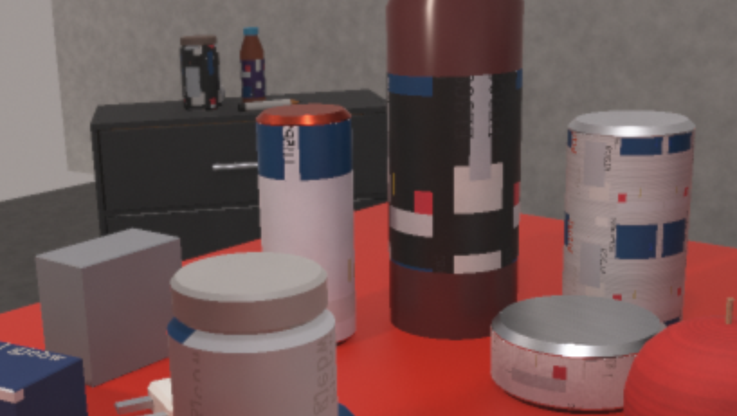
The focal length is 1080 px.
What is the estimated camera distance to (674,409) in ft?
1.389

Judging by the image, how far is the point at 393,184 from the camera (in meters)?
0.627

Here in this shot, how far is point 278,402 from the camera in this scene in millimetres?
378

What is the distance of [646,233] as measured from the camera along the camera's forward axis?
593mm

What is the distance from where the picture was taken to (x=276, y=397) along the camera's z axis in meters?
0.377

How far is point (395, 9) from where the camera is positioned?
0.601m

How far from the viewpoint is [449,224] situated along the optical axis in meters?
0.609

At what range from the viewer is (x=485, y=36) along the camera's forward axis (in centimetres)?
58.8
